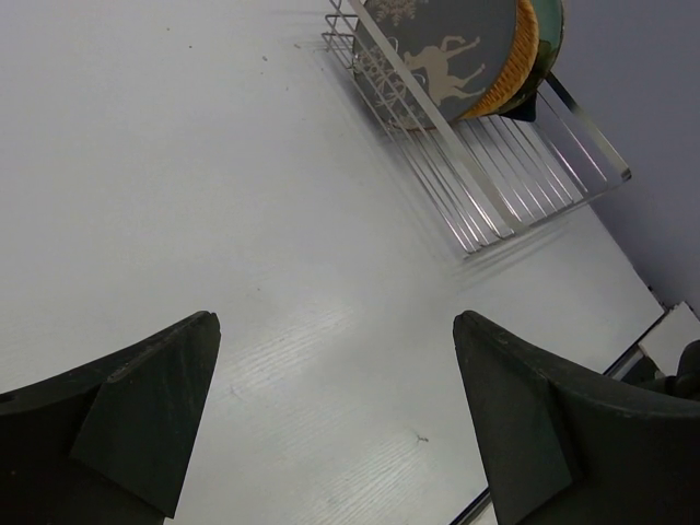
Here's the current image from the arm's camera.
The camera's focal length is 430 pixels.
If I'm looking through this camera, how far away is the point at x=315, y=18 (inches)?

25.0

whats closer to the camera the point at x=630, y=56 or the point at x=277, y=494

point at x=277, y=494

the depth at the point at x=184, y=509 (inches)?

11.7

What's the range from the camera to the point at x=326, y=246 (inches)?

17.8

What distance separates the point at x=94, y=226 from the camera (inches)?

14.1

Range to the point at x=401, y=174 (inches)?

22.0

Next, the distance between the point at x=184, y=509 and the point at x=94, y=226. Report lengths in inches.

9.2

